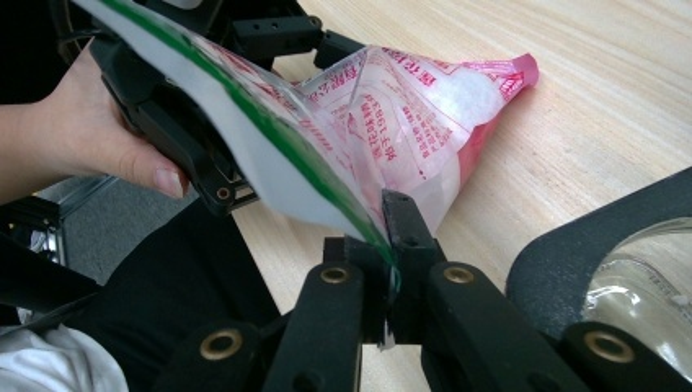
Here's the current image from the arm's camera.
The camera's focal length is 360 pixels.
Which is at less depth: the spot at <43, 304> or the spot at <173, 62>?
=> spot at <173, 62>
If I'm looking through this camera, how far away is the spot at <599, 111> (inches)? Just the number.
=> 6.9
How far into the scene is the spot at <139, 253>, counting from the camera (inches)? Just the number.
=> 13.1
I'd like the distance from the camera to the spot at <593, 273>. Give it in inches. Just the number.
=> 3.1
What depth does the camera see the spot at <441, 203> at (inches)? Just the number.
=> 6.2
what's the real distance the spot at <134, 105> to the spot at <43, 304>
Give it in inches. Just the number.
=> 12.2
